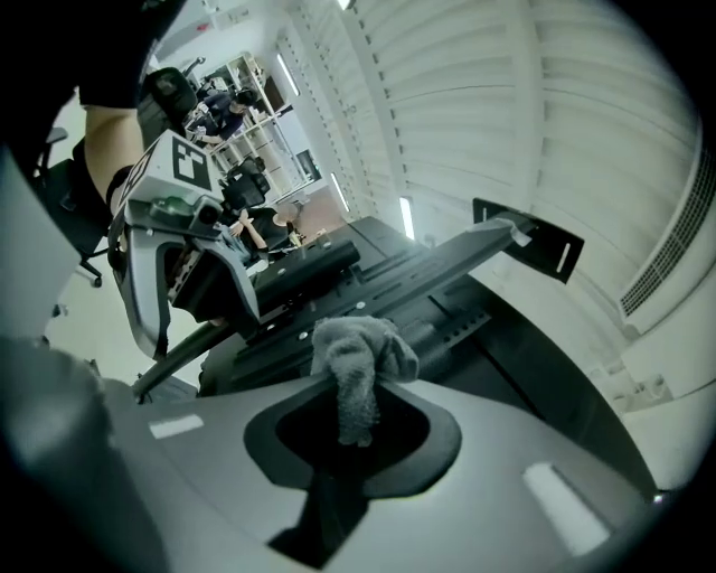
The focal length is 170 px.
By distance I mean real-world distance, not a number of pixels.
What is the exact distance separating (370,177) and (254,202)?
2.355 metres

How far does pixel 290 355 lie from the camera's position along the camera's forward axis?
0.205 meters

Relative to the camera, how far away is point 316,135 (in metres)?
3.713

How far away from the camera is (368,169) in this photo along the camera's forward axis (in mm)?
3094

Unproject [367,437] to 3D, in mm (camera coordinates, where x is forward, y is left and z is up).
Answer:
(80, -5, -89)

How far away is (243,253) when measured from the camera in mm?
1615

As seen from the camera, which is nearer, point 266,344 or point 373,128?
point 266,344

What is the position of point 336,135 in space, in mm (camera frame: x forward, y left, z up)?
(3415, 556, 3757)

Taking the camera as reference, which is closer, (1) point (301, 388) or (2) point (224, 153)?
(1) point (301, 388)

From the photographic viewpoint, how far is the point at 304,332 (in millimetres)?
225

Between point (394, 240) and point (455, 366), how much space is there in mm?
409

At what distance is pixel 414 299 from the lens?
0.203 m

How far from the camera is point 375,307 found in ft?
0.704

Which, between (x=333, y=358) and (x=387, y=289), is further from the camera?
(x=387, y=289)

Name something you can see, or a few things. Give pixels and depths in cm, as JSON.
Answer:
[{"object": "crumpled grey cloth", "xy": [359, 356], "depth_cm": 9.4}]

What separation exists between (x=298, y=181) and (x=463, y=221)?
179.46 inches

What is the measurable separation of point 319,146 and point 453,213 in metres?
4.364

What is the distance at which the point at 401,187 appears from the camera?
7.637ft
